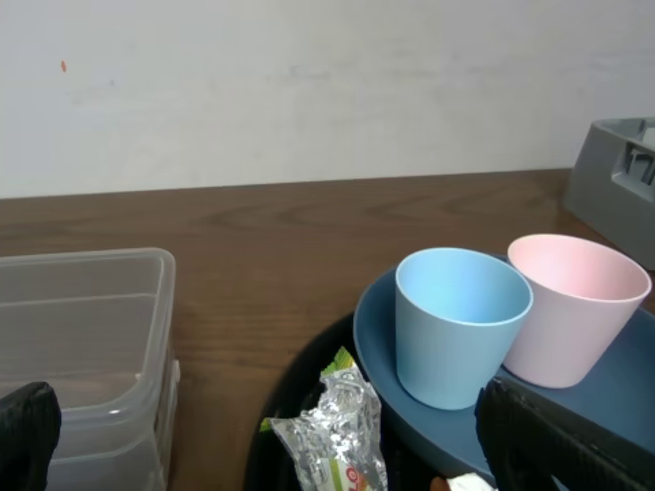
Looking at this frame, how far are the fingertips from the dark-blue plate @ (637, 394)? Tell me briefly.
=> 29.7 cm in a straight line.
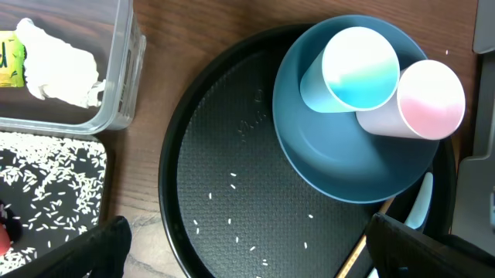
Looking at this frame, how far are the fingertips from the light-blue cup @ (349, 81)? Tell me briefly.
=> 22.0 cm in a straight line.
